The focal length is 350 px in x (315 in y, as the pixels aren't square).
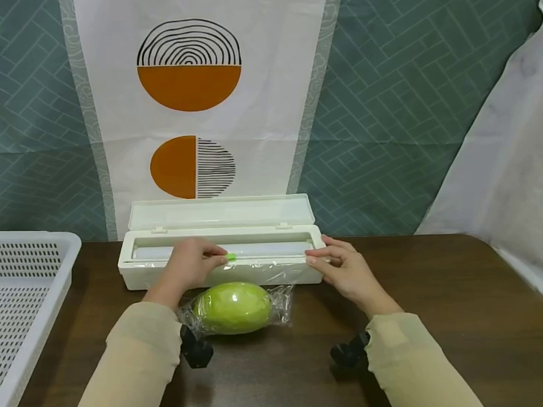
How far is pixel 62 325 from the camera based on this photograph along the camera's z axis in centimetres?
50.4

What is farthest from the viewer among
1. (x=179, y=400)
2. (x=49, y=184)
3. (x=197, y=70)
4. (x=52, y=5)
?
(x=49, y=184)

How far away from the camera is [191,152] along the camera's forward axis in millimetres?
592

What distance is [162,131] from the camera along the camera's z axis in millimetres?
559

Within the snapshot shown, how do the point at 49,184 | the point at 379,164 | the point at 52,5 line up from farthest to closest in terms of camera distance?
the point at 379,164 → the point at 49,184 → the point at 52,5

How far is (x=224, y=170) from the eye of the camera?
2.054 ft

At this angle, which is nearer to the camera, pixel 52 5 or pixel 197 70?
pixel 52 5

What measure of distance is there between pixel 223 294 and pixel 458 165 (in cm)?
47.6

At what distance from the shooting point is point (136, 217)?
609mm

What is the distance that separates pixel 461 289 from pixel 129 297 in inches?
21.84

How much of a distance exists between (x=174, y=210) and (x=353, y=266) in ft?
1.04

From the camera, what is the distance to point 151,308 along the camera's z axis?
0.39m

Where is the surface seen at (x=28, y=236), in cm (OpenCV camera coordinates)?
(-40.3, 6.2, 52.5)

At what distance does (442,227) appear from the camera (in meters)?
0.76

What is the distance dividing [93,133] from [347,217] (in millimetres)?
501

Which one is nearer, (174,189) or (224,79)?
(224,79)

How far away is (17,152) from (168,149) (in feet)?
0.79

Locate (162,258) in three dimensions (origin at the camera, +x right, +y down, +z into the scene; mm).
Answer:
(-183, 102, 568)

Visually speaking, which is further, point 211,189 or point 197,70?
point 211,189

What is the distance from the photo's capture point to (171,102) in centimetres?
52.3

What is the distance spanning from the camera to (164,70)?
487mm

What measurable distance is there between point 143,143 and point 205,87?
0.15 metres

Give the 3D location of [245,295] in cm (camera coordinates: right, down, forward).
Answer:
(-3.8, 14.6, 50.4)
